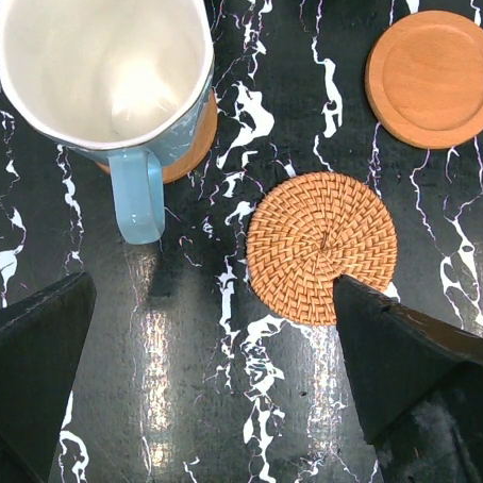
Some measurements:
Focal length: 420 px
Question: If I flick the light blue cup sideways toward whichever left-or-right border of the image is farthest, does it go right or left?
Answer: right

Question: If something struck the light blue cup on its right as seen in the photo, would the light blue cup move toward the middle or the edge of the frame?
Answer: the edge

